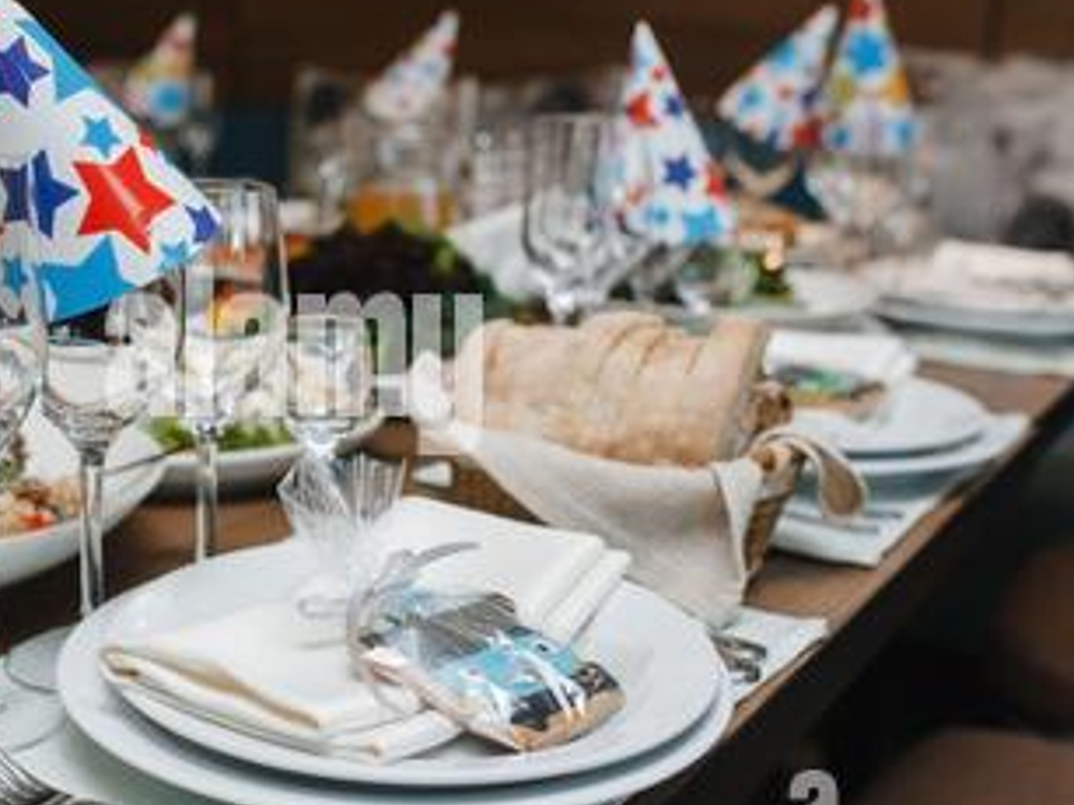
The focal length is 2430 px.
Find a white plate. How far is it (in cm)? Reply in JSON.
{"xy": [348, 796], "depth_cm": 92.2}
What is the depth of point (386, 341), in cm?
151.6
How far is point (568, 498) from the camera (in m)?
1.202
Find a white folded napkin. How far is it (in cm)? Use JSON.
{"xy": [313, 652], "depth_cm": 99.2}
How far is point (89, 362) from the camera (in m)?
1.053
